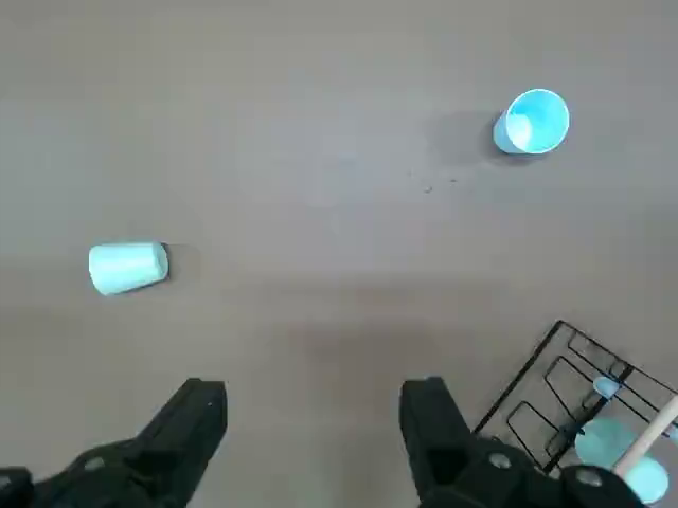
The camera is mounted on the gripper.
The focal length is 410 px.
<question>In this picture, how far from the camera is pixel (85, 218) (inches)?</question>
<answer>24.0 in</answer>
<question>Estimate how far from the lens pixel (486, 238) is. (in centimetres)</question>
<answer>59.5 cm</answer>
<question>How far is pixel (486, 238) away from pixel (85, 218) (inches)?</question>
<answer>23.5 in</answer>
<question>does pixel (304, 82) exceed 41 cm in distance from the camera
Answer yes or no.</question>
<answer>yes</answer>
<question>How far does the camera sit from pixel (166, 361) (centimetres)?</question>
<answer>63.4 cm</answer>
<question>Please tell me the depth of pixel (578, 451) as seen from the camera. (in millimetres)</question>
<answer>556 mm</answer>
